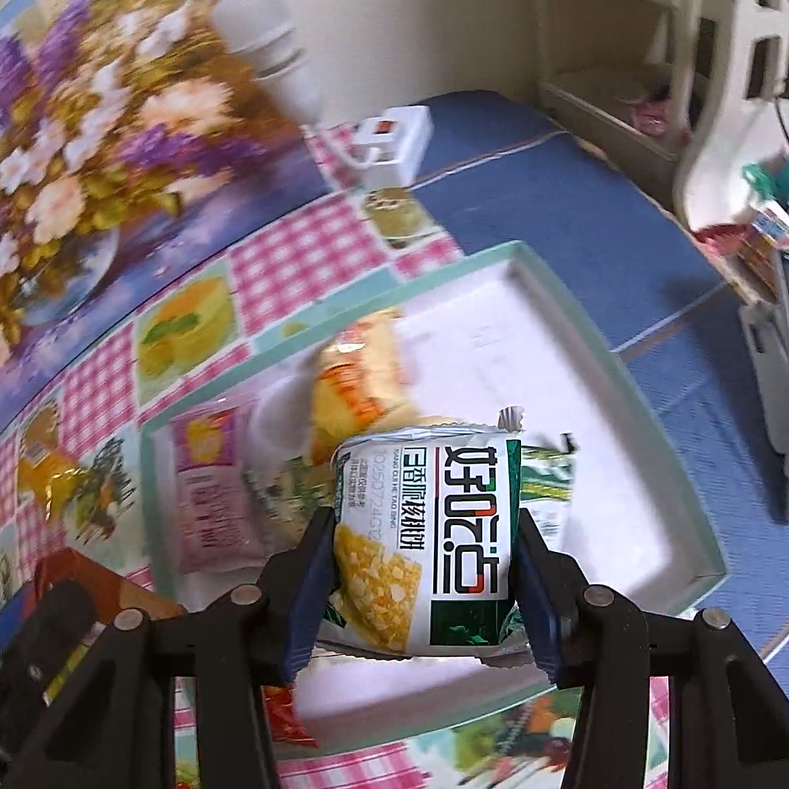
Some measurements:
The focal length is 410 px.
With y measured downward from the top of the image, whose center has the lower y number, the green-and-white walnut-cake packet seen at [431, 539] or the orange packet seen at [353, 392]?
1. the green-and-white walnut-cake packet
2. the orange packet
2
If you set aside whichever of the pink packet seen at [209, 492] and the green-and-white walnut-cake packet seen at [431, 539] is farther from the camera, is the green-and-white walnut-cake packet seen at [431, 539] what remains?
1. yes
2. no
1
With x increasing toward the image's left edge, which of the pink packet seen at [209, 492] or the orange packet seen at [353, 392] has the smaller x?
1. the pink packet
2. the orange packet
2
